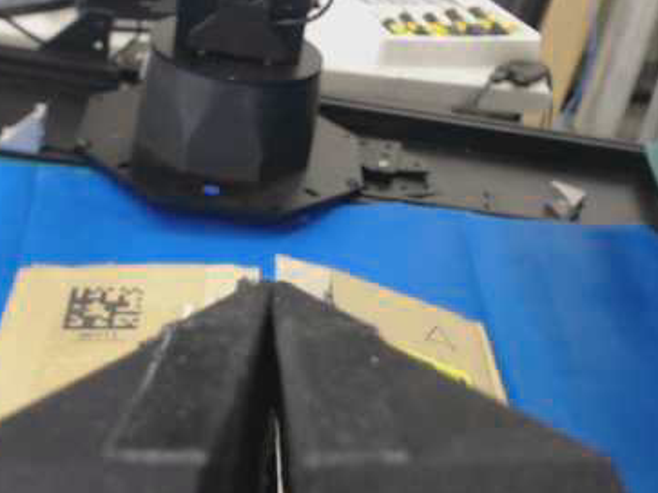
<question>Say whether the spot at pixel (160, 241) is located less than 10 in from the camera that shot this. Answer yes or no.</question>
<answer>no</answer>
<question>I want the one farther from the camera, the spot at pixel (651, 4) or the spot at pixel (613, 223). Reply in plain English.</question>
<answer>The spot at pixel (651, 4), it's more distant.</answer>
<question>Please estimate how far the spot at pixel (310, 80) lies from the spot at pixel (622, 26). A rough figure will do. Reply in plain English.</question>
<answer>96 in or so.</answer>
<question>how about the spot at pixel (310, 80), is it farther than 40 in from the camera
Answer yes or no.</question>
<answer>no</answer>
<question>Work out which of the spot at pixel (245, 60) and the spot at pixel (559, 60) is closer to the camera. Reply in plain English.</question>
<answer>I'd say the spot at pixel (245, 60).</answer>
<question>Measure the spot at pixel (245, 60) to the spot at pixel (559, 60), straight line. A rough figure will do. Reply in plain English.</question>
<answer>That's roughly 81 in.</answer>
